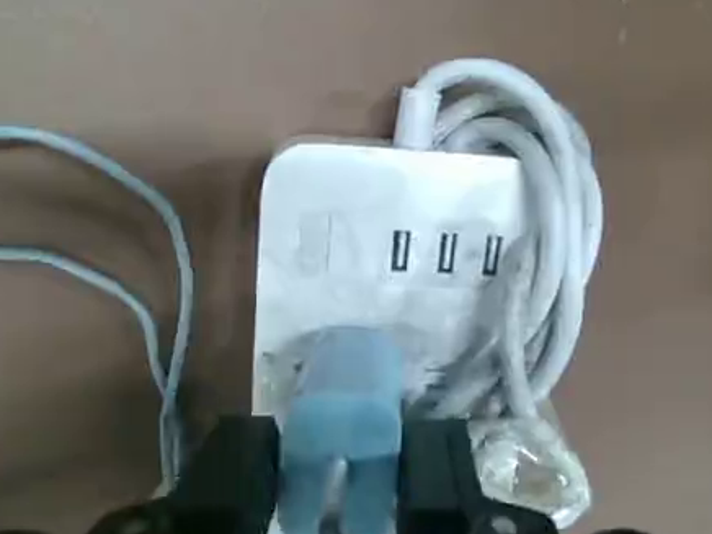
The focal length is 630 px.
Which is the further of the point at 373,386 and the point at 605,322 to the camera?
the point at 605,322

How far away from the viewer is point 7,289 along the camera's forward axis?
0.600 ft

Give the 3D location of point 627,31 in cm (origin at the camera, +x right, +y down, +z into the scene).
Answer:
(9.9, -8.6, 22.3)

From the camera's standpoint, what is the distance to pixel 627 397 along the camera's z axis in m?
0.276

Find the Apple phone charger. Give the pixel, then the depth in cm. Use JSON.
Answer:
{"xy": [345, 413], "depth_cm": 13.5}

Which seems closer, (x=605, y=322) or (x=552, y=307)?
(x=552, y=307)

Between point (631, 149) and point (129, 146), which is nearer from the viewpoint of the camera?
point (129, 146)

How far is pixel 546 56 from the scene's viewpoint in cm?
21.5

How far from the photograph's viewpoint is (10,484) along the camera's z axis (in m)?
0.200

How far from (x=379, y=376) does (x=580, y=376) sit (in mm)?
146

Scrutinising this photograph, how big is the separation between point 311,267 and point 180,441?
80 mm

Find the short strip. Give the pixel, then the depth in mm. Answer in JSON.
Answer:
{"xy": [317, 218], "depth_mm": 176}

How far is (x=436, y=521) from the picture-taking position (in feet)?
0.367

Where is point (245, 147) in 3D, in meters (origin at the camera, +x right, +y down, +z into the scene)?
(-0.033, -0.036, 0.192)

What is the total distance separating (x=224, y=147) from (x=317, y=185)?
0.036m

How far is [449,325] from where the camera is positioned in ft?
0.614

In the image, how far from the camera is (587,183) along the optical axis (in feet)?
0.569

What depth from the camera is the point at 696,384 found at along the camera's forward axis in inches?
11.34

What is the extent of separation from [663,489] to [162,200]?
0.878 feet
